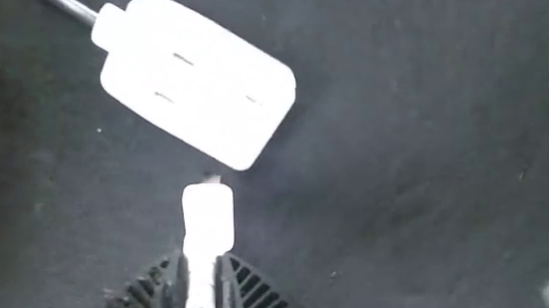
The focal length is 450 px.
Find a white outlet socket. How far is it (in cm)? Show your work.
Position in the image: (197, 81)
Edge pixels: (96, 20), (276, 128)
Span in pixels = sqrt((276 - 96)^2 + (128 - 20)^2) = 210 px
True span ≈ 5.7 cm
Depth = focal length * true span / span in pixels = 450 * 5.7 / 210 = 12.2 cm
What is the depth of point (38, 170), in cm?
15.9
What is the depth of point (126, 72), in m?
0.124
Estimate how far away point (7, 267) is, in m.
0.181
